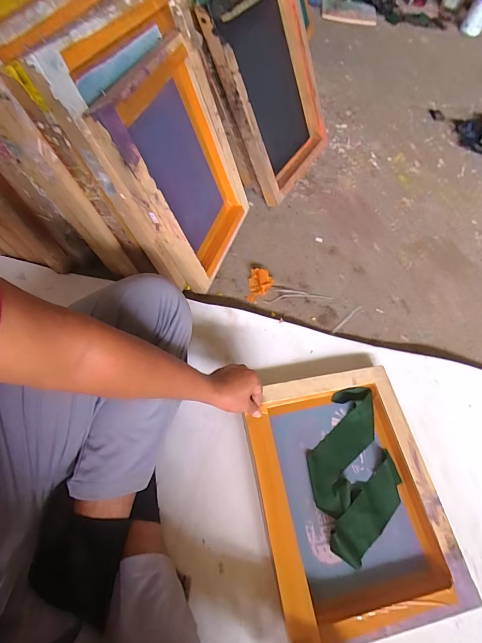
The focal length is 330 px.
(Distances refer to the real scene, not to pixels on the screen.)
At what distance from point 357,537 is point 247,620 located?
0.222 metres

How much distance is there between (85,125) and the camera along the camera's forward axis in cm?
49.9

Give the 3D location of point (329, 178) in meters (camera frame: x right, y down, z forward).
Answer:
(0.273, -0.442, 1.023)

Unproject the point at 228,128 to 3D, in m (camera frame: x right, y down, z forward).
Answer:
(-0.031, -0.495, 0.851)

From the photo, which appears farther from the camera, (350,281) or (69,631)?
(350,281)

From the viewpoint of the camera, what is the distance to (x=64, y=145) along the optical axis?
1.706ft

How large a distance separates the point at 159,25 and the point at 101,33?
0.187m

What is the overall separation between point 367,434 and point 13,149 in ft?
2.678

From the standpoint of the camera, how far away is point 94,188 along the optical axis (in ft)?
1.903

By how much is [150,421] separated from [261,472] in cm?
24.0

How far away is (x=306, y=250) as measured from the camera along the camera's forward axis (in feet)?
2.969

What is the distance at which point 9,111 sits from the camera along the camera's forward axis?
47.3cm

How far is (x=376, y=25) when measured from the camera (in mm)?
1417

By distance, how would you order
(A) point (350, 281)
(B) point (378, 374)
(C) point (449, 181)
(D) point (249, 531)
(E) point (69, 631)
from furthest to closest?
1. (C) point (449, 181)
2. (A) point (350, 281)
3. (B) point (378, 374)
4. (D) point (249, 531)
5. (E) point (69, 631)

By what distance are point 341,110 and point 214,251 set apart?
806 millimetres

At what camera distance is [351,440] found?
66.5cm

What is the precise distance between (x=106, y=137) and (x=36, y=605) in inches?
25.40

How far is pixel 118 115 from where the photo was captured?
0.512m

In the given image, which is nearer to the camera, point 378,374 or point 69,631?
point 69,631

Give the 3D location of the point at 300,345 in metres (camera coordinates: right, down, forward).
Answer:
(0.135, 0.055, 0.755)

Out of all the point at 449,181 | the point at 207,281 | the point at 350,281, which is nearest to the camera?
the point at 207,281

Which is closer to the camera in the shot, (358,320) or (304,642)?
(304,642)

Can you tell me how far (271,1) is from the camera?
0.772 metres
